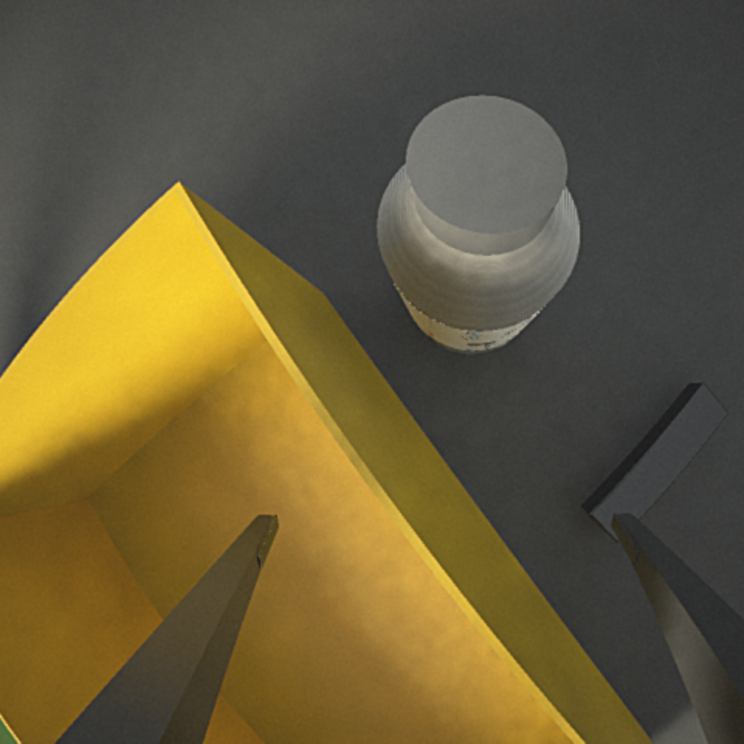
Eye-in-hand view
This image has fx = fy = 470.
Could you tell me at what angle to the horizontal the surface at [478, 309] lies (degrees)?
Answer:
~60°.
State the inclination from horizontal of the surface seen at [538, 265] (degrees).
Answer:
~60°.
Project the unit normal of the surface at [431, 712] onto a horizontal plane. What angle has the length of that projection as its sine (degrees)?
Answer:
~0°.
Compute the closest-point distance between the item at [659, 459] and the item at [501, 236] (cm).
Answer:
~6.9 centimeters.
